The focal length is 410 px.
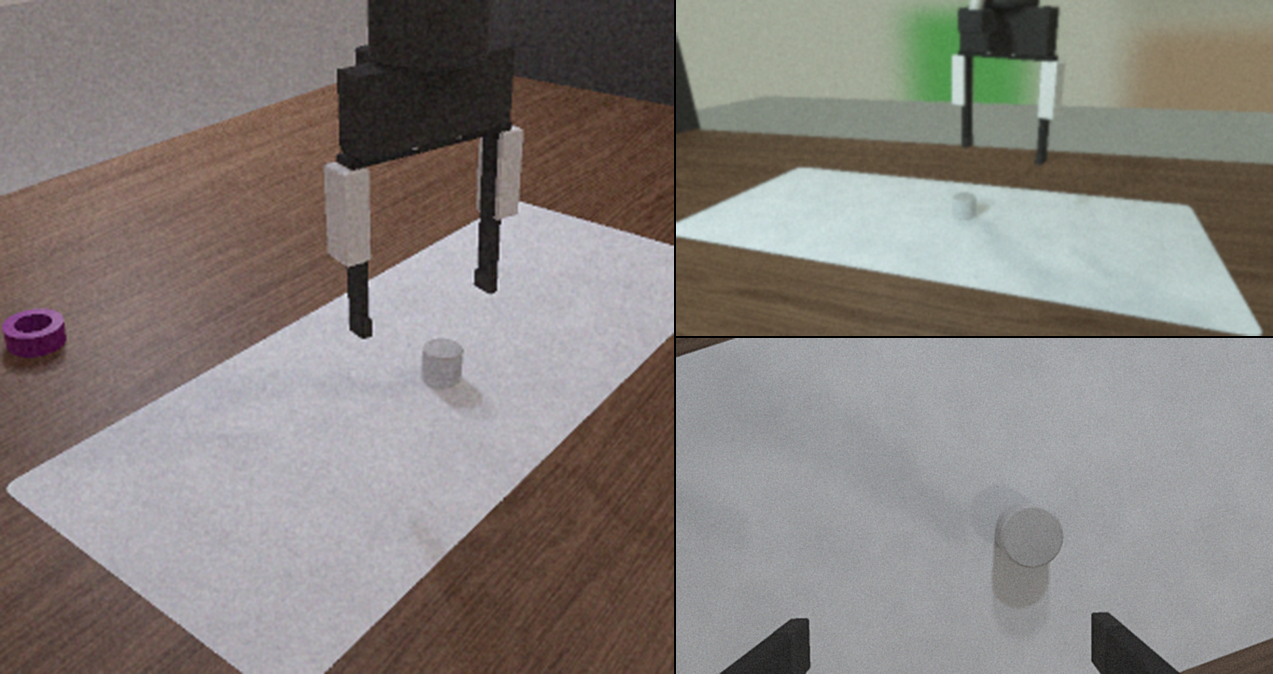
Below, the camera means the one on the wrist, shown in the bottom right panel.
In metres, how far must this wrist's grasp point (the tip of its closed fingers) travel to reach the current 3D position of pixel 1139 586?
0.14

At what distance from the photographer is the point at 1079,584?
0.809 feet

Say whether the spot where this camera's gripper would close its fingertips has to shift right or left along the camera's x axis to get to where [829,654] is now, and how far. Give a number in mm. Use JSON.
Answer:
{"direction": "left", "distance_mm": 76}

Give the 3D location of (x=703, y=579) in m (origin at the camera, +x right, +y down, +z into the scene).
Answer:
(-0.153, 0.041, 0.232)

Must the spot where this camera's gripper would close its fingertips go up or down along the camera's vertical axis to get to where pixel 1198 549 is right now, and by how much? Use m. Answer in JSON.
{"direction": "up", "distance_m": 0.023}

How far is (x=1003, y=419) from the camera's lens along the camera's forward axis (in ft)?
0.78

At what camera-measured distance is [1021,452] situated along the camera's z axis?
239 millimetres

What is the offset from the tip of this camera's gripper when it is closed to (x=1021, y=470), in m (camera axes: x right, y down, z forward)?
(0.036, -0.070, 0.087)

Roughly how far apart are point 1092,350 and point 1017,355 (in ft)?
0.14

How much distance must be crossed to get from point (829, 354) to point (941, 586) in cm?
14.5

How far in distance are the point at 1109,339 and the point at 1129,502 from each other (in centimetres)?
9.5

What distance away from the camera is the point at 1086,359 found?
9.34 inches

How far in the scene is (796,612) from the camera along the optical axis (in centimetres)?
23.7

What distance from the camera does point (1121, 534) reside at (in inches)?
9.69

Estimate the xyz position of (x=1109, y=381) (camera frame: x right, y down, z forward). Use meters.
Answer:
(0.078, -0.072, 0.239)

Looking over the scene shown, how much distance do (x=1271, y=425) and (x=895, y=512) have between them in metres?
0.23

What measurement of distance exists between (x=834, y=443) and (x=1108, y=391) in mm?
160

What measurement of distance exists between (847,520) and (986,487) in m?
0.08

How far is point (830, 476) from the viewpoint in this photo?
0.23 m

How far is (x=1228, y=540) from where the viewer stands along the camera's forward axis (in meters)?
0.25

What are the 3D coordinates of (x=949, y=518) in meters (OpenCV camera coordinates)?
(-0.014, 0.007, 0.239)

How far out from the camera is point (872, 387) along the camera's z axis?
23.1 cm
